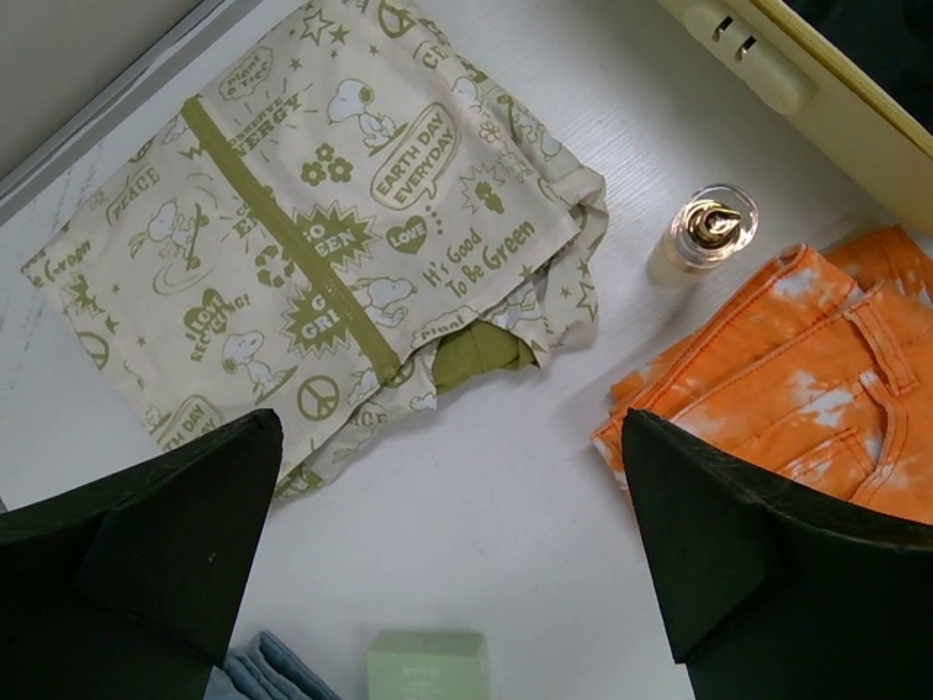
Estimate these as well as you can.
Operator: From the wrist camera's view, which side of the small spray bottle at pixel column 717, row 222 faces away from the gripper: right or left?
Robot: Right.
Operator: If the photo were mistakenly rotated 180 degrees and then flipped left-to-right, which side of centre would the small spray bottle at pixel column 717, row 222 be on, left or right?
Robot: Right.
